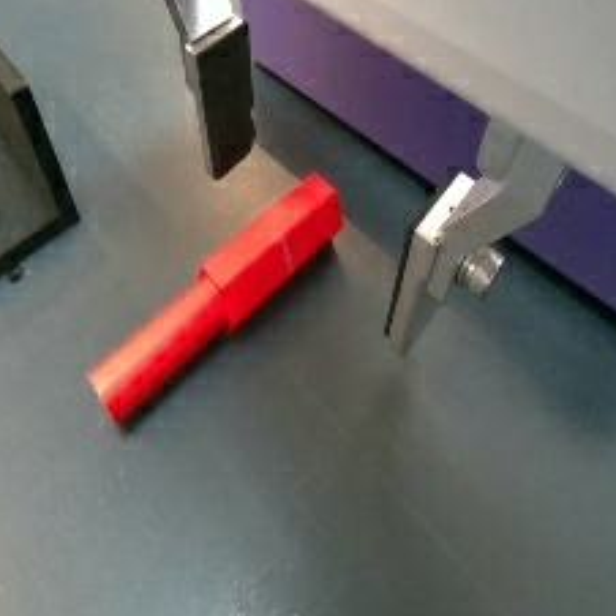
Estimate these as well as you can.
The camera is separated from the spot at pixel (263, 470) by 5.2 in.
The camera is separated from the spot at pixel (562, 314) by 6.5 in.
The spot at pixel (312, 402) has a depth from the camera of 5.7 in.
Between the spot at pixel (162, 148) and the spot at pixel (432, 502), the one that comes first in depth is the spot at pixel (432, 502).
Between the spot at pixel (64, 17) and the spot at pixel (402, 322), the more distant from the lens is the spot at pixel (64, 17).
